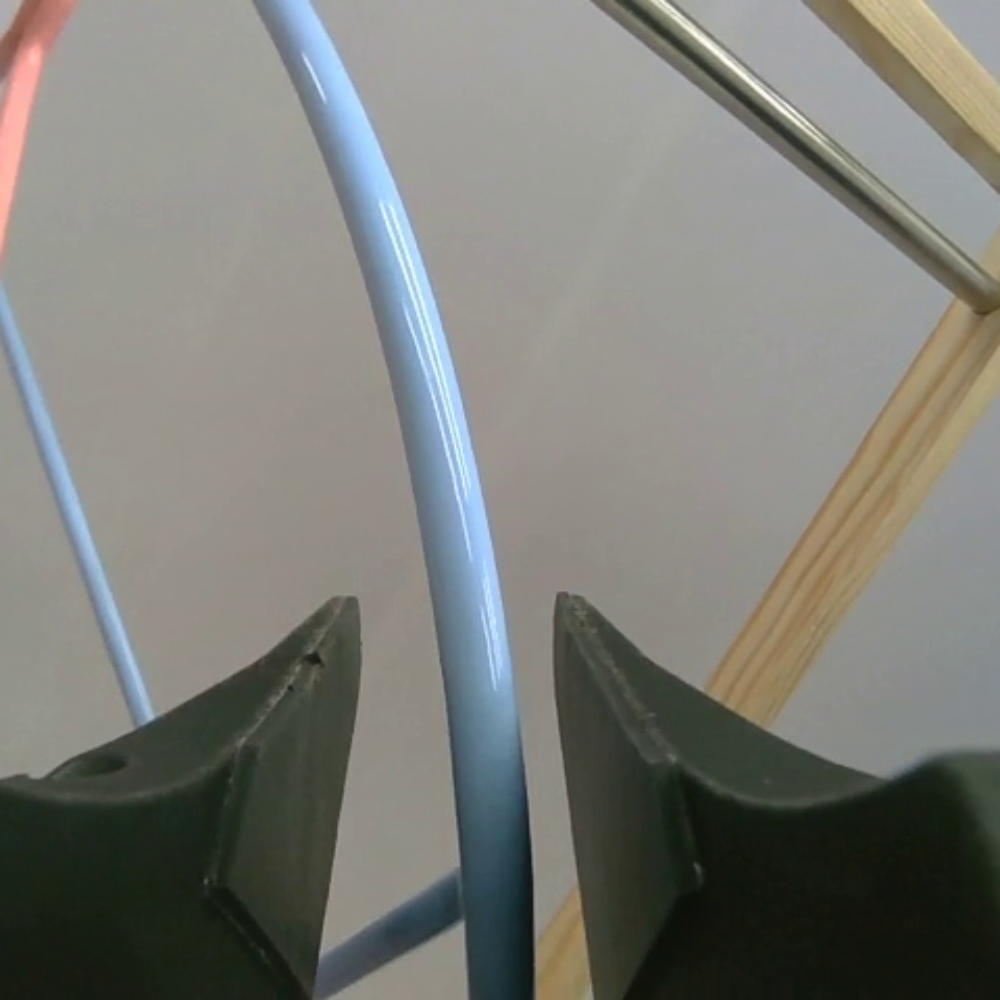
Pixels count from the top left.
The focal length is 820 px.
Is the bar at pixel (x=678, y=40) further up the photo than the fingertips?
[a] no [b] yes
[b] yes

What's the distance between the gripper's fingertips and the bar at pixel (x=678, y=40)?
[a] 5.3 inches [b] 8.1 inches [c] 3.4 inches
[a] 5.3 inches

